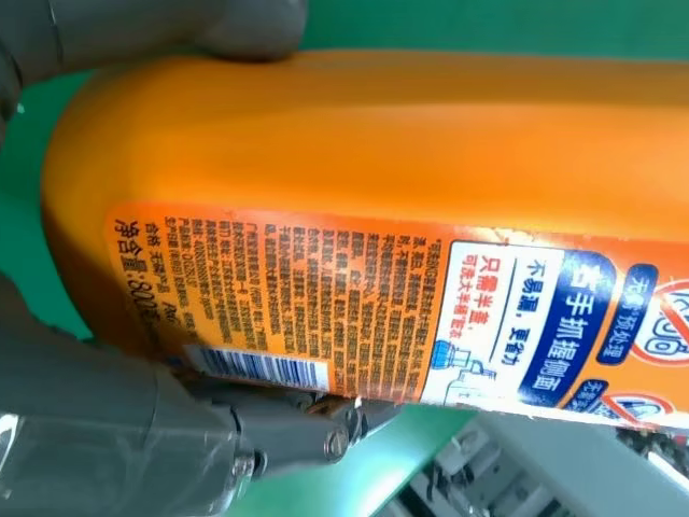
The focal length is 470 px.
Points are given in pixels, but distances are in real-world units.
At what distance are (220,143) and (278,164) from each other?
1.1 centimetres

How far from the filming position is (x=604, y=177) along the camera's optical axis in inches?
3.06

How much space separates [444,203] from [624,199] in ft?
0.093

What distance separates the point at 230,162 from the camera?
0.081m

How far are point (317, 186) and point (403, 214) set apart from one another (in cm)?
1.5

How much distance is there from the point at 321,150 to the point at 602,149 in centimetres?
4.5

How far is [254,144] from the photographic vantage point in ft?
0.264

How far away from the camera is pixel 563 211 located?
0.078m

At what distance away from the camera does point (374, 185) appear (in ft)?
0.261

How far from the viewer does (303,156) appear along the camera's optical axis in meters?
0.080

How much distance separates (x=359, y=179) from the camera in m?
0.080

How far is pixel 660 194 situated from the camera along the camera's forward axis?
0.255ft

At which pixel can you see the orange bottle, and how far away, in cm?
(411, 215), 8.0 cm

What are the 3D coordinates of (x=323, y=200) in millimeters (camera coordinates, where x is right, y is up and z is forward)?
(-4, 10, 80)

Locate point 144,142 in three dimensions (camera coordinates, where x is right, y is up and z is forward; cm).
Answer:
(-3.6, 2.1, 8.1)
